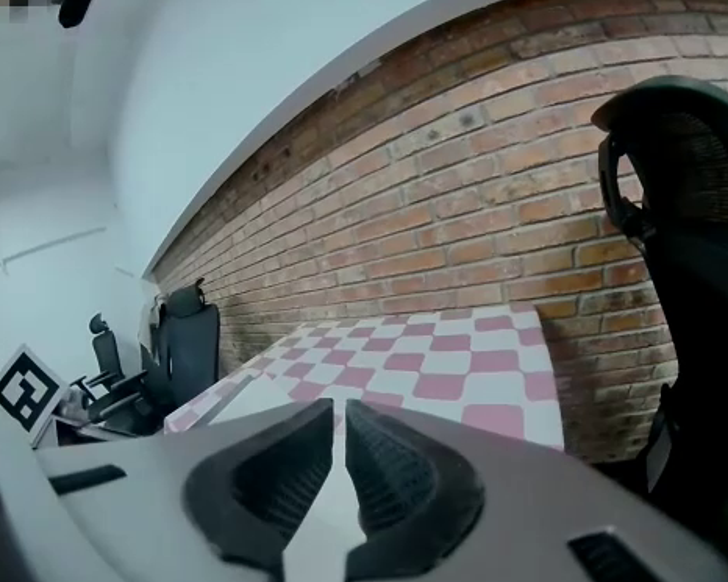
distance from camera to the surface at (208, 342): 93 centimetres
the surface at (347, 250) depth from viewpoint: 73 centimetres
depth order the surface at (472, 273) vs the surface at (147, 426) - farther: The surface at (147, 426)
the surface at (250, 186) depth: 83 centimetres
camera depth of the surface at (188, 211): 94 centimetres
